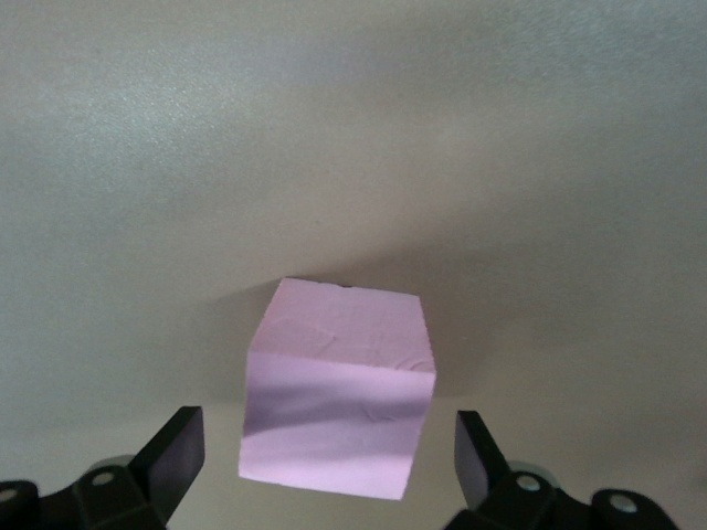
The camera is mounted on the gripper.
Q: For the light pink block at pixel (x=338, y=387), what's the left/right correction for the gripper?
A: 0.4 cm to the right.
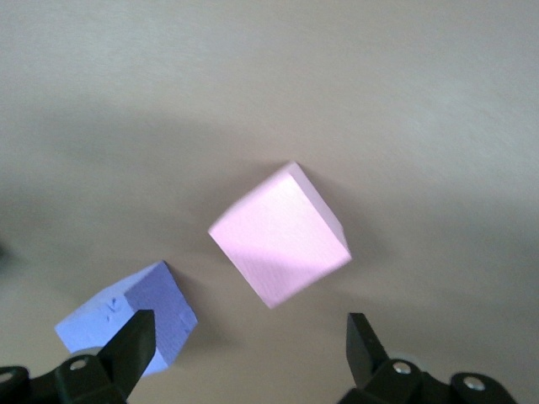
Q: For the cube at pixel (x=282, y=236), what's the left/right correction for the gripper?
A: 1.6 cm to the right.
